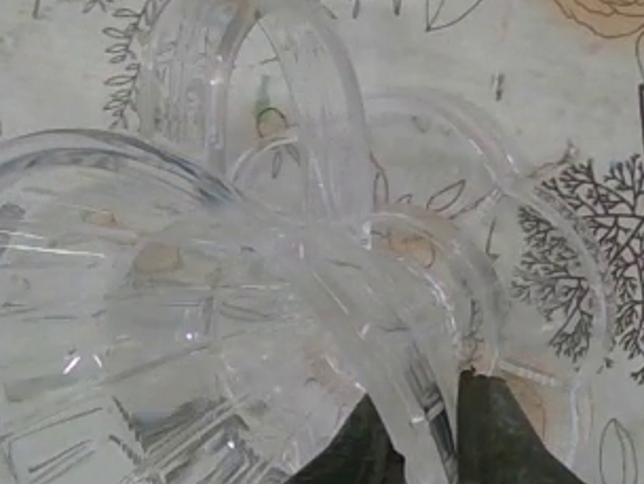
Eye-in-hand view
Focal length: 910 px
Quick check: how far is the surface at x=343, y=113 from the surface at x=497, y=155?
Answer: 35 mm
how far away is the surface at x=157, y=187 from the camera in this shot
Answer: 234 mm
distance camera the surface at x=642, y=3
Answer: 167 mm
